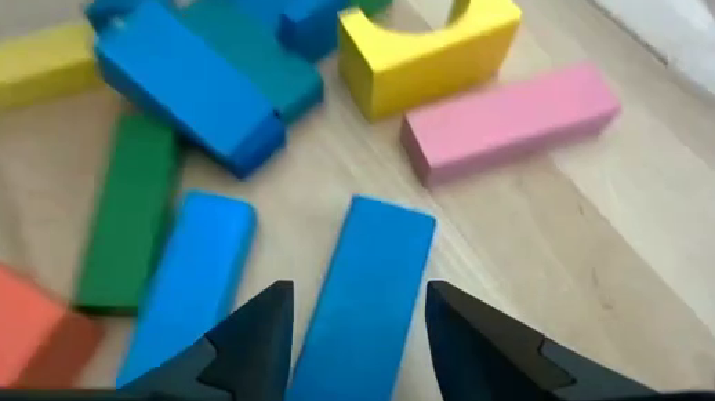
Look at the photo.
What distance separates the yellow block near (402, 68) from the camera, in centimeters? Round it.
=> Around 16 cm
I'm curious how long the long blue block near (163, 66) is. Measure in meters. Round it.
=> Around 0.07 m
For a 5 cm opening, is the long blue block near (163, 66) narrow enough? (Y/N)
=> Y
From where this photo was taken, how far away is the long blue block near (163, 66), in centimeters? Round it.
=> Around 16 cm
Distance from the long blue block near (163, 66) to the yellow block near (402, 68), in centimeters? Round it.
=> Around 8 cm
